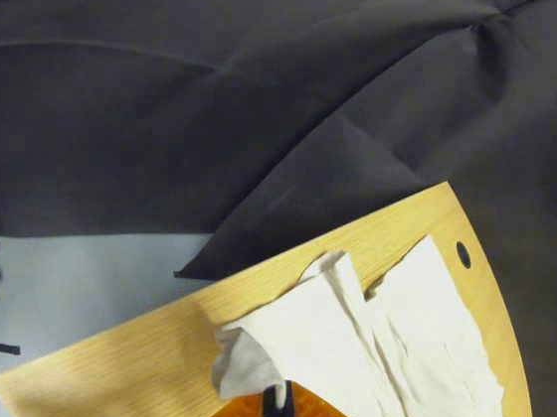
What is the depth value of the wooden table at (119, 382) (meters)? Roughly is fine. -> 0.14 m
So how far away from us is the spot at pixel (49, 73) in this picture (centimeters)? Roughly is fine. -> 33 cm
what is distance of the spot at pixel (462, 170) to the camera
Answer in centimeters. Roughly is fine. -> 59 cm
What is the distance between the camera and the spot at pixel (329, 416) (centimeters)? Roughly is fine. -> 9 cm
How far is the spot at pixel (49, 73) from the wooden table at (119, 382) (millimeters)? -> 455 mm
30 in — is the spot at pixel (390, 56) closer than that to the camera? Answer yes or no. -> yes
